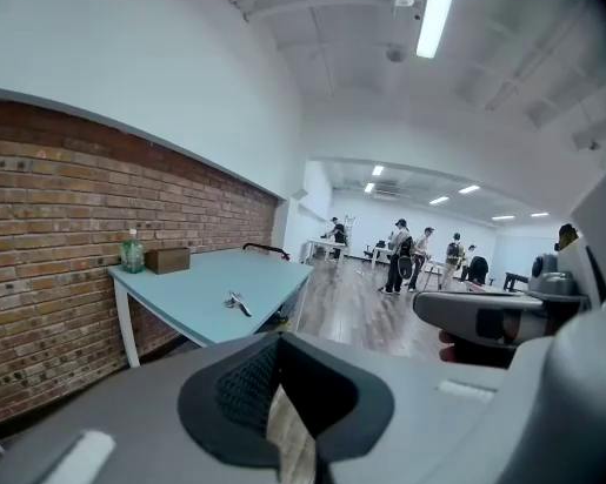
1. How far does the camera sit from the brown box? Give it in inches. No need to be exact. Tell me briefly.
Approximately 27in.
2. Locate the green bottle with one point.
(132, 253)
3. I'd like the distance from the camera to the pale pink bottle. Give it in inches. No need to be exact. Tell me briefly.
I don't see a pale pink bottle.
